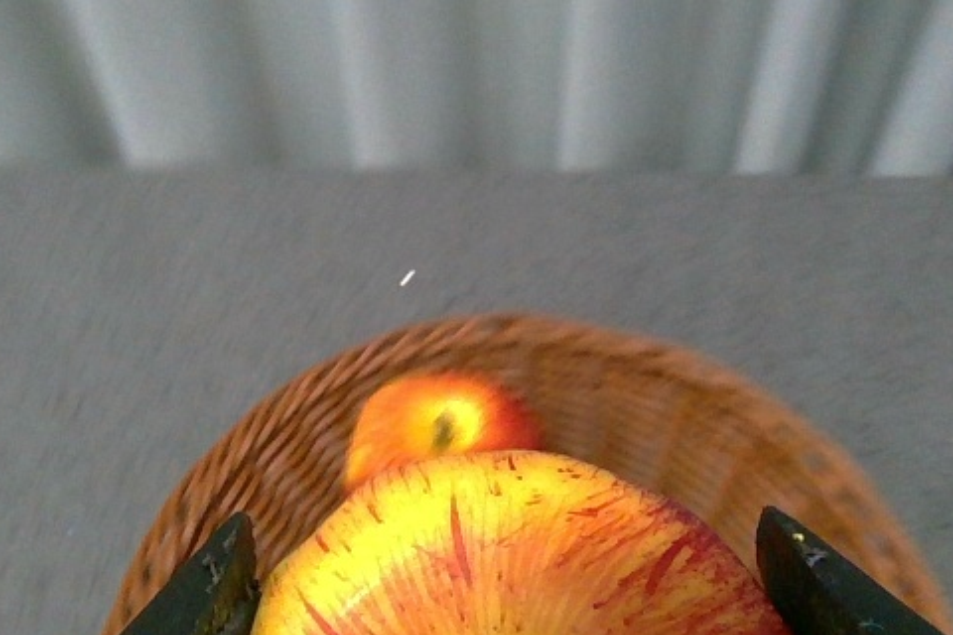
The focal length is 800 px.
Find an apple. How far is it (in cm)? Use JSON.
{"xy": [429, 413], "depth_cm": 25.9}
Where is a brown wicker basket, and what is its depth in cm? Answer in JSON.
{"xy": [646, 409], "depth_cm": 29.4}
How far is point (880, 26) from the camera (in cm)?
44.0
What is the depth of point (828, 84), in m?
0.46
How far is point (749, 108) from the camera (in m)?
0.47
